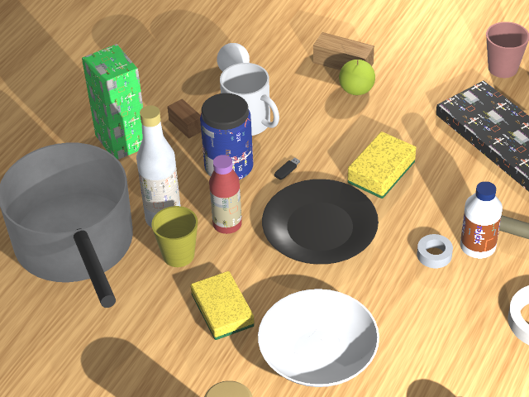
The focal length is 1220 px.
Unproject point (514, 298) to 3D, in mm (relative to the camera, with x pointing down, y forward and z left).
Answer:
(150, 1834, -376)

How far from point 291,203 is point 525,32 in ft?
1.824

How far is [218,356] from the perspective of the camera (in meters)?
1.806

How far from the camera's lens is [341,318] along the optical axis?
1831 millimetres

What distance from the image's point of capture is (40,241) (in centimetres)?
184.6

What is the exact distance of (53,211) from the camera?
79.33 inches

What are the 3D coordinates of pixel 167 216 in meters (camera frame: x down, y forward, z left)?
(0.028, 1.919, 0.153)

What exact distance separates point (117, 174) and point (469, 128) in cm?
60.9

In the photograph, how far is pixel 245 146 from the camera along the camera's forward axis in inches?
79.13

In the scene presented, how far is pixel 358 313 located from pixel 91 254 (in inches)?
15.94

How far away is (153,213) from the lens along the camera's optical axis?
1959 mm

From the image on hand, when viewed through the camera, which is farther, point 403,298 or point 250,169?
point 250,169

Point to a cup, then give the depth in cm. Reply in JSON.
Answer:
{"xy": [176, 235], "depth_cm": 194.7}

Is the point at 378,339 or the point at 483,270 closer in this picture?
the point at 378,339

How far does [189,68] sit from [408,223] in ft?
1.800

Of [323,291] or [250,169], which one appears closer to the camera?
[323,291]

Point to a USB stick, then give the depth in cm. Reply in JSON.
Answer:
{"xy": [287, 169], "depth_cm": 206.2}

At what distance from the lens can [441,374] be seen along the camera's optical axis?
1.771m

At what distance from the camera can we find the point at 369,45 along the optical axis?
7.305ft
